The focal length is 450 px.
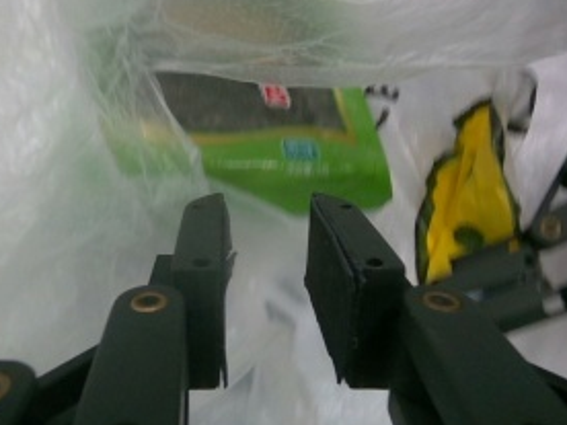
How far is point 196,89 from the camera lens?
0.159 meters

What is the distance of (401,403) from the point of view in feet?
0.230

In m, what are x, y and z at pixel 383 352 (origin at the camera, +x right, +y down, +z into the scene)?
(0.015, 0.022, 0.074)

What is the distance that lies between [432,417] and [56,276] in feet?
0.327

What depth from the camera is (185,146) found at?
0.142 meters

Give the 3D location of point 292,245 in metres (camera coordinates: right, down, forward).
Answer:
(0.003, 0.012, 0.162)

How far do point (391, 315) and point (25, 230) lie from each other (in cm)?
10.6

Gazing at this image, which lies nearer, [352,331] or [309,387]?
[352,331]

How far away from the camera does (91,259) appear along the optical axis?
4.87 inches

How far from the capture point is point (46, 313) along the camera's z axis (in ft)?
0.382

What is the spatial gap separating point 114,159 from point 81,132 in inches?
0.60

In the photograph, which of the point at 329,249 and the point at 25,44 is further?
the point at 25,44

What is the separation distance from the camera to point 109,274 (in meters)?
0.125

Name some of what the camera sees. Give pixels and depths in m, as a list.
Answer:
- green packet [282,159]: 0.152 m

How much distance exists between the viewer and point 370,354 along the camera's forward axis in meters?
0.074

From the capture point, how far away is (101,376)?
0.165 feet

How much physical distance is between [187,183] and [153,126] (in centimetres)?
2.4

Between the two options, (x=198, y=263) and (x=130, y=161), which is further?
(x=130, y=161)
